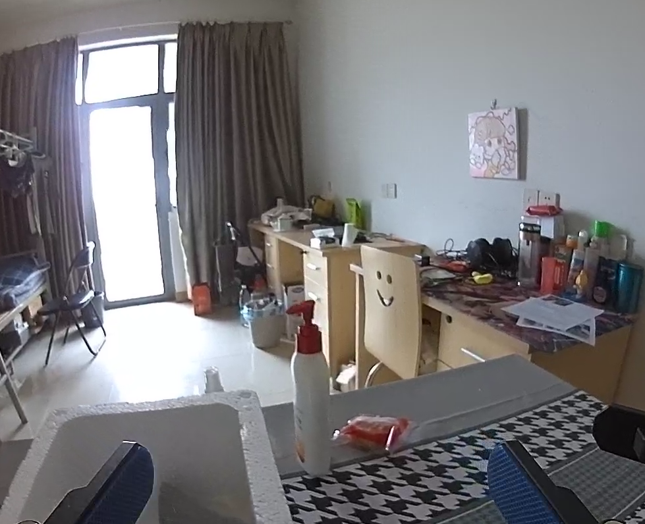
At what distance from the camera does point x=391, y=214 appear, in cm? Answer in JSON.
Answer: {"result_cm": 242.6}
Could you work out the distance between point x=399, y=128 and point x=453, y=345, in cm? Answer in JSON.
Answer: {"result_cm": 153.3}
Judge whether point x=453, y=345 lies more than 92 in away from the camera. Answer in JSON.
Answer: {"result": false}
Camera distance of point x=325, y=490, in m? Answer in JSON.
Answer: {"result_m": 0.387}
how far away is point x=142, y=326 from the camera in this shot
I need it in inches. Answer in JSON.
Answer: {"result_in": 120.6}
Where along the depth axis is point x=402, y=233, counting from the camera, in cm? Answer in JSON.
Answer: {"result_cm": 231.5}
